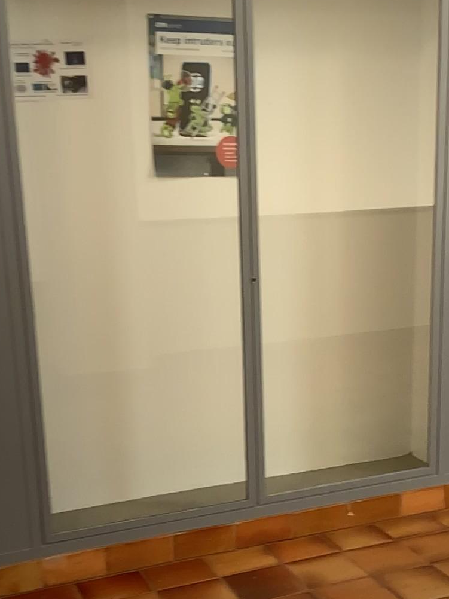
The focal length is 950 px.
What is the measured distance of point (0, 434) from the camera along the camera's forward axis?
334 cm

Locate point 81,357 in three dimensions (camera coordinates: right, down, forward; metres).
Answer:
(-0.56, 0.23, 3.79)

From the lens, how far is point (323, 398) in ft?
13.9

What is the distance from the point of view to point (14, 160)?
324 cm

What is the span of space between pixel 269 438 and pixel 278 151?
1.23 m

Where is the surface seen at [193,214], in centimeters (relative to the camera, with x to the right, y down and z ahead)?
(-12, -34, 389)

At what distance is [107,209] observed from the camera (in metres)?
3.75

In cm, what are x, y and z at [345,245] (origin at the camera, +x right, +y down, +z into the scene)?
(53, -23, 416)

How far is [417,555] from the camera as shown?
3.61 m

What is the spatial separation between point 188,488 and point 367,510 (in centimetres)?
77

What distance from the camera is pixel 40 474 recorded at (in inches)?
138

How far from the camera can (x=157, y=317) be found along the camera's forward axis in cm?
389

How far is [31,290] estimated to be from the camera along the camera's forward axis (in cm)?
365

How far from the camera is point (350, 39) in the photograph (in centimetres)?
402
